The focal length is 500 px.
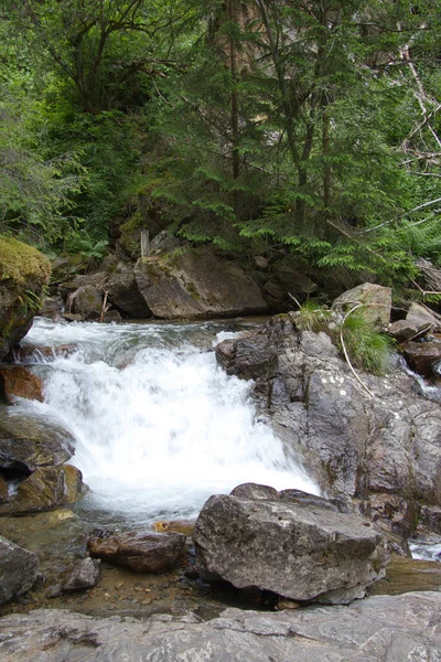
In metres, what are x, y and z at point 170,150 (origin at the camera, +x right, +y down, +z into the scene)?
(-1.62, -5.83, 16.17)

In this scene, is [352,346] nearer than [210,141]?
Yes

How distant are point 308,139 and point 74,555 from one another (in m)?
10.3

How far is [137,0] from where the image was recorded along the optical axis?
53.0ft

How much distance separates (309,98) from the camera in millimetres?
12172

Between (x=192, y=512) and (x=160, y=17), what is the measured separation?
17412 mm

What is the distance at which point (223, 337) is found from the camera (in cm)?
1013

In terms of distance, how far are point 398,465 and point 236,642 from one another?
4.62 metres

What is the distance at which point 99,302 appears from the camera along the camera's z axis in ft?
40.5

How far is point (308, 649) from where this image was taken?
9.60 feet

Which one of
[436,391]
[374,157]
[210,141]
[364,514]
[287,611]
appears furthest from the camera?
[210,141]

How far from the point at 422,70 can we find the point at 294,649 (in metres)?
15.5

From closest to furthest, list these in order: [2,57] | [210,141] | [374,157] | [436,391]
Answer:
[436,391] < [374,157] < [210,141] < [2,57]

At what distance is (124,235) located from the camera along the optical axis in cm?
1494

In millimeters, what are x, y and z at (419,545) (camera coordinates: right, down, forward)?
(2335, 2516, 5871)

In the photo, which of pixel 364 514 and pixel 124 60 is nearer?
pixel 364 514

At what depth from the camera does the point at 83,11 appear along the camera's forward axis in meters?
15.0

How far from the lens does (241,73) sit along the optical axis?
12.4 metres

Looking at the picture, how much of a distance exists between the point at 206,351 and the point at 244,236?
15.2ft

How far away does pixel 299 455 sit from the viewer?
7250mm

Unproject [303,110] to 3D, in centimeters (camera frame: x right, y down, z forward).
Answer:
(199, -526, 1196)

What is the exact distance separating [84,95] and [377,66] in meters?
10.1

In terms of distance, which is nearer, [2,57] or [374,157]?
[374,157]
